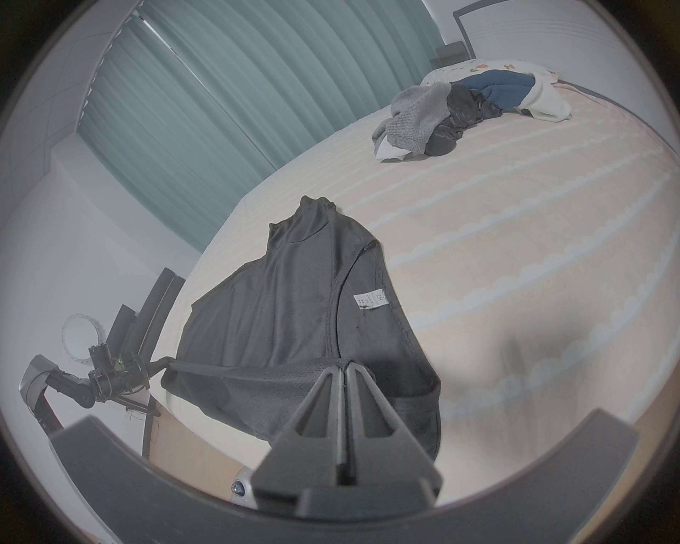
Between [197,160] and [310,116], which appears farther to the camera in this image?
[197,160]

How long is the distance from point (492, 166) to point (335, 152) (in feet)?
1.922

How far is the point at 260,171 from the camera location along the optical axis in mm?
1438

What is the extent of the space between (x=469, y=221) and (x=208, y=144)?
1.980m

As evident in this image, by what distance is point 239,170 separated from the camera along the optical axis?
1.414 meters

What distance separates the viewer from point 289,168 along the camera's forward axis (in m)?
0.976

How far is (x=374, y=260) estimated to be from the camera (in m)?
0.217

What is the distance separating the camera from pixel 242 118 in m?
1.077

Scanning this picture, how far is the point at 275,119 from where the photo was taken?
1113 millimetres

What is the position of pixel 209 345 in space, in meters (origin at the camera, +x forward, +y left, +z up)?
(0.294, 0.252, -0.142)

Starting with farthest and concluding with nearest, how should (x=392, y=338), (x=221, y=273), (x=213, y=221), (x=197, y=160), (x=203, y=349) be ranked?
1. (x=213, y=221)
2. (x=197, y=160)
3. (x=221, y=273)
4. (x=203, y=349)
5. (x=392, y=338)

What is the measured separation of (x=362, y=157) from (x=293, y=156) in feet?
3.929

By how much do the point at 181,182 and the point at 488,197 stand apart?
2375 mm

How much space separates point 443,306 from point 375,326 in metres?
0.065

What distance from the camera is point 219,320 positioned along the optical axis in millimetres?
336

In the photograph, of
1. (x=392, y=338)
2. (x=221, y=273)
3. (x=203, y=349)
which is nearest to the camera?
(x=392, y=338)

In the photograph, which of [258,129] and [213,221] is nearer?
[258,129]

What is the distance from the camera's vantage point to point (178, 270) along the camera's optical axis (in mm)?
1820

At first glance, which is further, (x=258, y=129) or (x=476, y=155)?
(x=258, y=129)

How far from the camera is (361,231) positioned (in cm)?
25.5

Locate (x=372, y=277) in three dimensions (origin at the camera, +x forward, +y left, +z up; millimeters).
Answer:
(204, -36, -6)

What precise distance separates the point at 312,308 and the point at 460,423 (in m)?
0.187

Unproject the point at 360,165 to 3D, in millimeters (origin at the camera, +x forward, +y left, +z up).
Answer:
(417, -52, 266)
